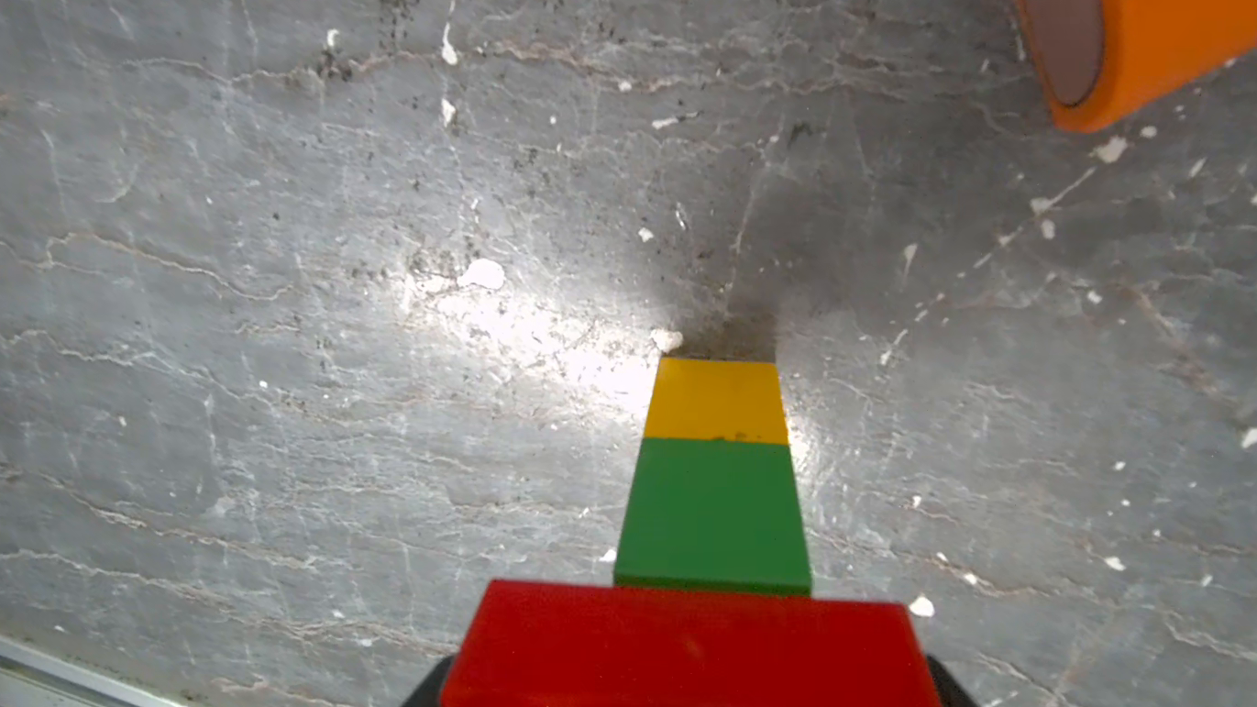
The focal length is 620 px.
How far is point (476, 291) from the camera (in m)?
0.17
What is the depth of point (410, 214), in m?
0.16
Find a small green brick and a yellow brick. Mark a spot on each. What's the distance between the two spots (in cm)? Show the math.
Small green brick: at (711, 522), depth ≈ 11.0 cm
Yellow brick: at (711, 399), depth ≈ 14.6 cm
Gap across the image ≈ 1.7 cm
Depth gap = 14.6 - 11.0 = 3.6 cm
Distance = sqrt(gap across the image^2 + depth gap^2) = sqrt(1.7^2 + 3.6^2) = 4.0 cm
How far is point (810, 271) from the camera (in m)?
0.16
